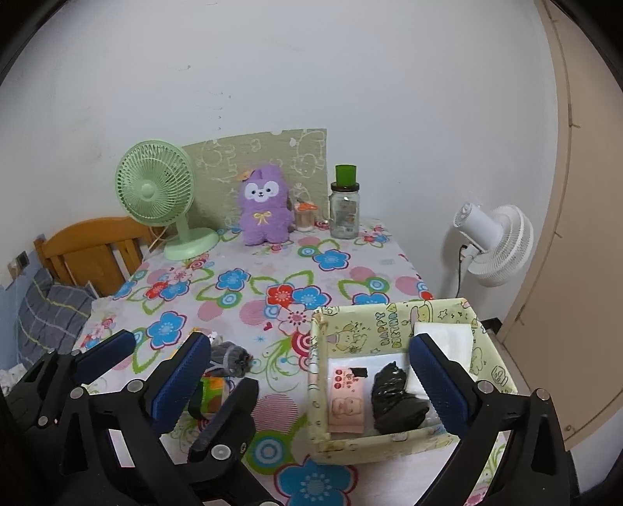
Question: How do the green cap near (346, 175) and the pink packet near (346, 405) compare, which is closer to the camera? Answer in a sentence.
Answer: Checking the green cap near (346, 175) against the pink packet near (346, 405), the one with less depth is the pink packet.

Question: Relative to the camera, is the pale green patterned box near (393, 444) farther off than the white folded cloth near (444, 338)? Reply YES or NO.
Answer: NO

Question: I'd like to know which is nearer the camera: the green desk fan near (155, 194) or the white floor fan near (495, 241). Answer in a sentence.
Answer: In this photo, of the green desk fan near (155, 194) and the white floor fan near (495, 241), the one closer to the camera is the green desk fan.

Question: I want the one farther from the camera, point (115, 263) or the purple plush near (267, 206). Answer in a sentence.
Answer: For point (115, 263) versus the purple plush near (267, 206), the deeper object is point (115, 263).

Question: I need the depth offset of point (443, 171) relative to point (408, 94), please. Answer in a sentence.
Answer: The range offset of point (443, 171) beyond point (408, 94) is 13.0 centimetres.

